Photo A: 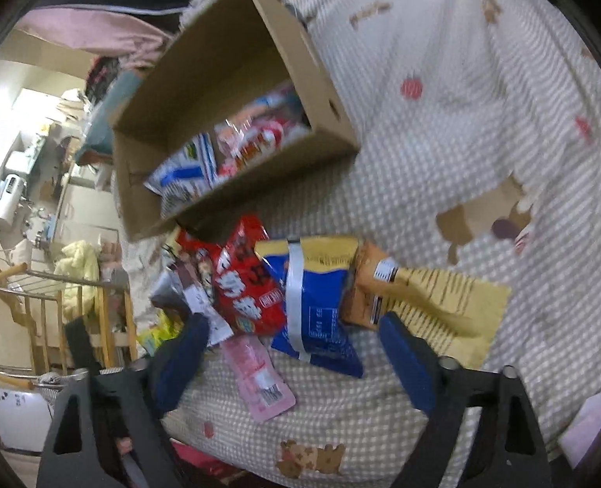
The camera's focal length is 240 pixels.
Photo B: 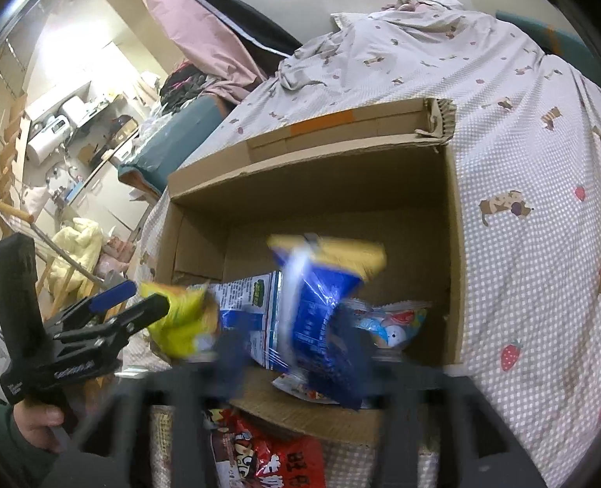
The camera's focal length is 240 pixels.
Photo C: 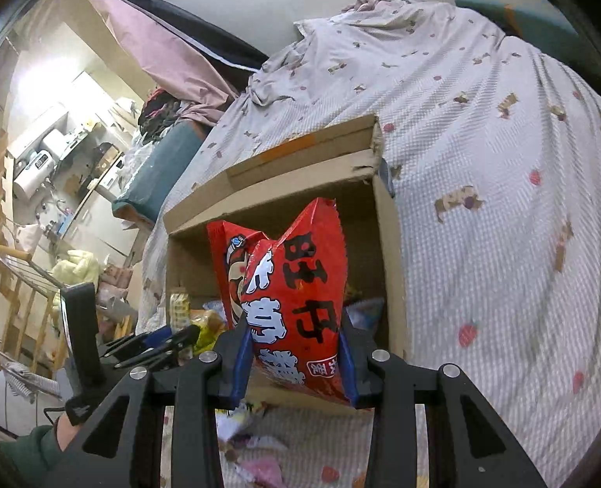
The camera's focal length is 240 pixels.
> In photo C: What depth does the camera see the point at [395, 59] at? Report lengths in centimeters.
59.4 centimetres
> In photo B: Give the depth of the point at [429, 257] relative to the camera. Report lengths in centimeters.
19.6 centimetres
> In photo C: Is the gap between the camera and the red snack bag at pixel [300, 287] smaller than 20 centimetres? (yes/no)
Yes
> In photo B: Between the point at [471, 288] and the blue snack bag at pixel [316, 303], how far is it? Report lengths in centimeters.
18.1 centimetres
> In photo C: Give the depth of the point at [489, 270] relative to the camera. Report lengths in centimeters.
19.7 centimetres
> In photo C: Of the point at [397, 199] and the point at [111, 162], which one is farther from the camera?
The point at [111, 162]
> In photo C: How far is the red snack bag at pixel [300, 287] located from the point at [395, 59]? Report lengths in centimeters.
88.5 centimetres
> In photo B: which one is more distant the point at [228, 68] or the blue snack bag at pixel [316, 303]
The point at [228, 68]
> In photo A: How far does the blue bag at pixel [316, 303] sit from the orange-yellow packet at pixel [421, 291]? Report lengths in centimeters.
6.2 centimetres
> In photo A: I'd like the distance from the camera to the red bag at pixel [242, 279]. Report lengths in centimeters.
18.1 centimetres
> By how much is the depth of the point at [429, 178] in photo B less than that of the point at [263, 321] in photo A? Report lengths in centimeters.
3.2 centimetres
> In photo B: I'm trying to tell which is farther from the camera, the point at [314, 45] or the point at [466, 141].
The point at [314, 45]
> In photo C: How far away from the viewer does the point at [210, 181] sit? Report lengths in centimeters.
39.4 centimetres
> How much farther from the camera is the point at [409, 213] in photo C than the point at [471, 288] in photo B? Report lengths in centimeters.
11.1 centimetres
